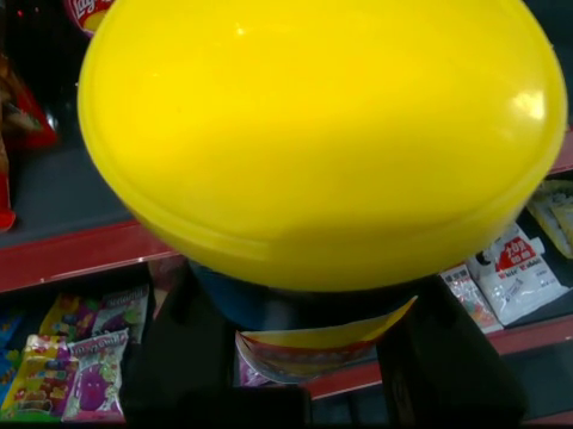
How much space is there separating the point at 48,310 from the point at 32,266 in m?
0.499

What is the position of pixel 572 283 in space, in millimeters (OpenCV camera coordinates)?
(499, 120, 687)

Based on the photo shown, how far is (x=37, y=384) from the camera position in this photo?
62.6cm

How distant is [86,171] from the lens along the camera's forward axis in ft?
1.267

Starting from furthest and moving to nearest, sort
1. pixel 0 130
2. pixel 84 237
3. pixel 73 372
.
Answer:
pixel 73 372 → pixel 0 130 → pixel 84 237

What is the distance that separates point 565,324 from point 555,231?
0.572 ft

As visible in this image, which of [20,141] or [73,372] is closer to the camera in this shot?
[20,141]

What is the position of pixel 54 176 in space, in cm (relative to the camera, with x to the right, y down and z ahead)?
(-24.1, -3.9, 38.8)

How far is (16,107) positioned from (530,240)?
0.823 meters

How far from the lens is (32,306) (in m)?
0.742

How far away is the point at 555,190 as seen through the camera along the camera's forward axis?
79.4 centimetres

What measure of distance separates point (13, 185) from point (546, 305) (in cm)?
79.8

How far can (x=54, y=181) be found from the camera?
1.246 ft

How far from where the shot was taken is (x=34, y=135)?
0.441 m

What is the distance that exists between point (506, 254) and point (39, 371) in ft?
2.769

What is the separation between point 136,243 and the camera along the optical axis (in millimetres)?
316

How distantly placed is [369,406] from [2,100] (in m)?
0.911

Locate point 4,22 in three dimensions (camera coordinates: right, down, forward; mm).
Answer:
(-333, -228, 440)

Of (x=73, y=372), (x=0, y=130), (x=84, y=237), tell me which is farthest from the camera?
(x=73, y=372)

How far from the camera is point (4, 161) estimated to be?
37.7cm

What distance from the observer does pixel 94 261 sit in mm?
322

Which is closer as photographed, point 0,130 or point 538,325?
point 0,130

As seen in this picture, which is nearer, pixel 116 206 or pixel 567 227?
pixel 116 206
